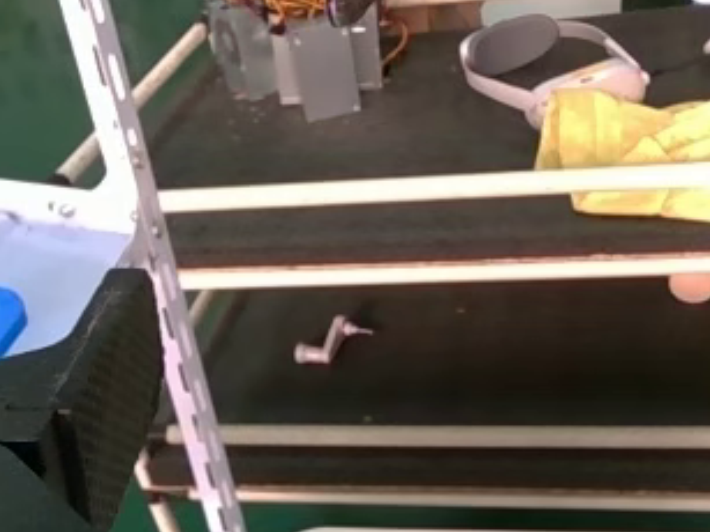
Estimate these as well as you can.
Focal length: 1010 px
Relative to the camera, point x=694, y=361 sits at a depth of 142 cm.
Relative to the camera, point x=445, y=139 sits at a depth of 135 cm.
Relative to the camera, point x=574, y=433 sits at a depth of 130 cm.
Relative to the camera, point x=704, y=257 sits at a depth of 109 cm.
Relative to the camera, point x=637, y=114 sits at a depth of 122 cm.
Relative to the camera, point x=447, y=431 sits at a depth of 134 cm.
